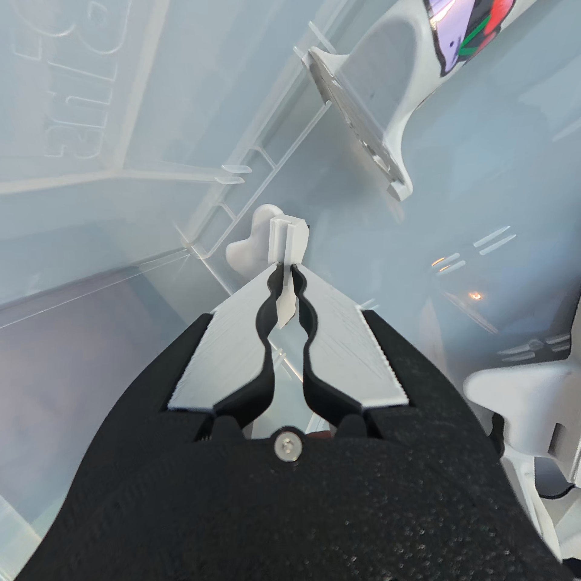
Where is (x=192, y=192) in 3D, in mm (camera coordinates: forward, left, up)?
(149, 60, 60)

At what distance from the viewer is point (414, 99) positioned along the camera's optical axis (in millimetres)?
76

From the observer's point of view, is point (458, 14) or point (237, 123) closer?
point (458, 14)

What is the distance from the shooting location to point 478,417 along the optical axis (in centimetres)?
16.3

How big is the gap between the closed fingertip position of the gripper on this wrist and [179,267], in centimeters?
10.0

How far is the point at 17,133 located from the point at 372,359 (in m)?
0.121

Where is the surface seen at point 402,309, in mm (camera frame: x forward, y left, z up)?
(155, -71, -12)

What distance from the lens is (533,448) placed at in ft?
0.443

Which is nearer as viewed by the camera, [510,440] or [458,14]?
[458,14]

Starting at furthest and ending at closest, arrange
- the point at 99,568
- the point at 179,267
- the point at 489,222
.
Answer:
the point at 179,267
the point at 489,222
the point at 99,568

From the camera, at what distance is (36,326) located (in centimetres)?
12.6

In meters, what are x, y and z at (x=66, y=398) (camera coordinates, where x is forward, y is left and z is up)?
(0.123, 0.113, -0.055)

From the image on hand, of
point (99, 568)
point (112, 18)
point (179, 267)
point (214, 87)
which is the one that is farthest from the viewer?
point (179, 267)

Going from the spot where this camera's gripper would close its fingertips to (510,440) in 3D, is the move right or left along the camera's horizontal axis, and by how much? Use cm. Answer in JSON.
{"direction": "right", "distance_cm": 12.6}

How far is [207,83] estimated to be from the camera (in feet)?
0.309

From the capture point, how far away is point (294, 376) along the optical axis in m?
0.222

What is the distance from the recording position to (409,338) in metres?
0.160

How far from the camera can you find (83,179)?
9.2 cm

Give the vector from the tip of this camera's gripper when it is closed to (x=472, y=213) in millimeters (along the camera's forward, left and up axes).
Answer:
(-33, -90, 24)

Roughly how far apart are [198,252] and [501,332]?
21.8 centimetres

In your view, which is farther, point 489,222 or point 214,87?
point 489,222

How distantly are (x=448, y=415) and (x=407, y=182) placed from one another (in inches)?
3.19

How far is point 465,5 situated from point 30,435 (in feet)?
0.714

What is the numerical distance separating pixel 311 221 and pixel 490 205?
9.2 cm

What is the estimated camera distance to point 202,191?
155mm

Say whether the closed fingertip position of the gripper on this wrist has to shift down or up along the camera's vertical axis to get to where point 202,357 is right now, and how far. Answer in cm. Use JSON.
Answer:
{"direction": "down", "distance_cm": 3.5}

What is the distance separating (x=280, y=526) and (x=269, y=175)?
16.6 cm
